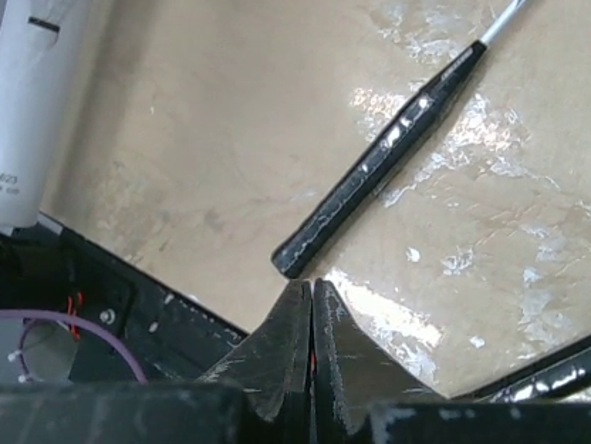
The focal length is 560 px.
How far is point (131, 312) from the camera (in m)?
0.513
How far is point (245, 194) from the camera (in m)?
0.464
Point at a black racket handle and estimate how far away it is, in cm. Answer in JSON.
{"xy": [418, 117], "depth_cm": 37.0}
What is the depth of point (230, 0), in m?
0.492
